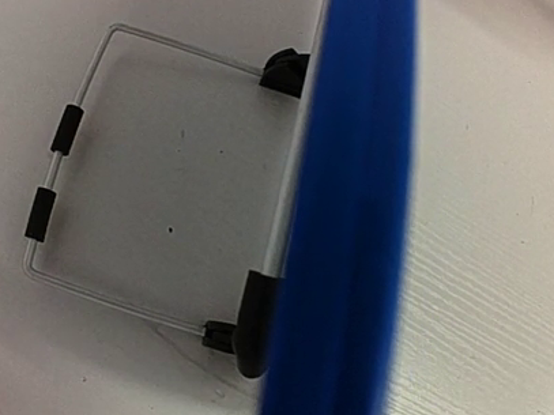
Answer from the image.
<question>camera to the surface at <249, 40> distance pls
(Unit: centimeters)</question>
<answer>29.2</answer>
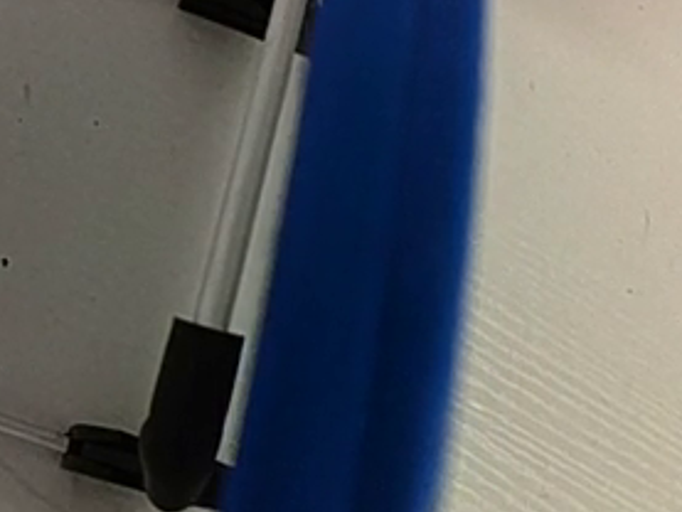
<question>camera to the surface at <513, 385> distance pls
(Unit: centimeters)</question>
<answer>29.1</answer>
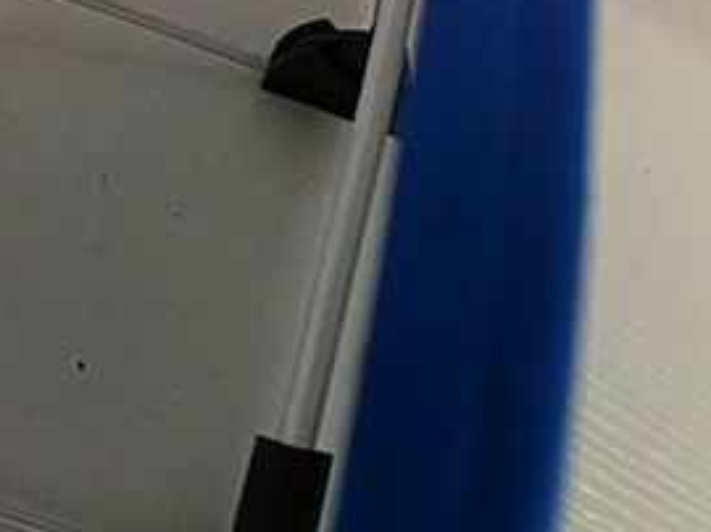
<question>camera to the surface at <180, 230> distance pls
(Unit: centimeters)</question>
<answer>26.0</answer>
